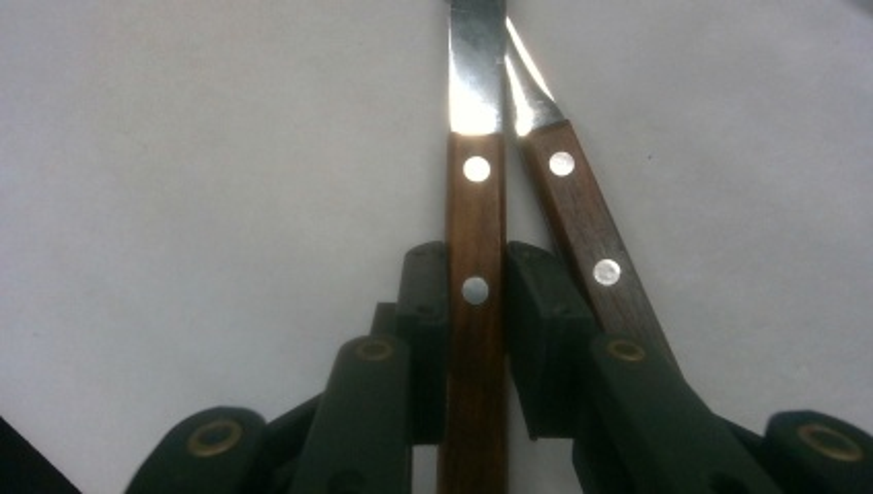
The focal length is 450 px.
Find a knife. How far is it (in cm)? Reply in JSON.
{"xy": [470, 474], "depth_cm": 8.0}
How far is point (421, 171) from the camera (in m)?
0.117
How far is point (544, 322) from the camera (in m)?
0.068
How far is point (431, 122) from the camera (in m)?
0.118
